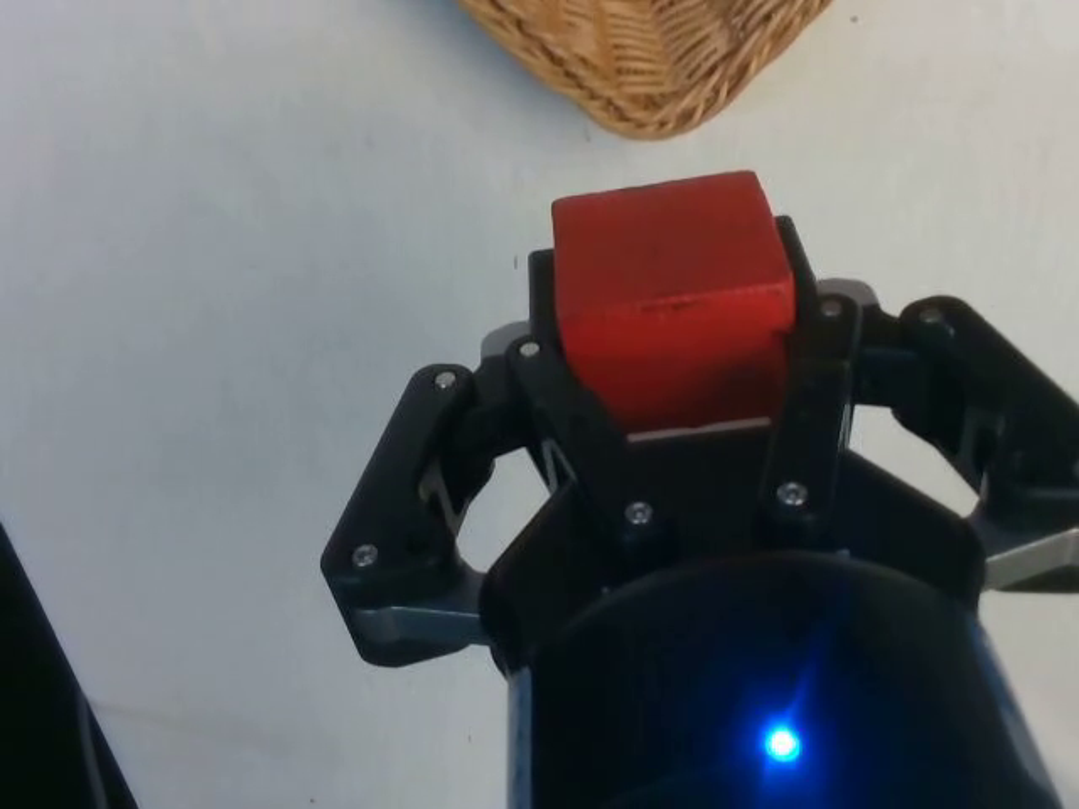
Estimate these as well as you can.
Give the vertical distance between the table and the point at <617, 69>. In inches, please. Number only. 1.9
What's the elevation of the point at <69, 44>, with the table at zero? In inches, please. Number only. 0.0
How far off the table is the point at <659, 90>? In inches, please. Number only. 2.0
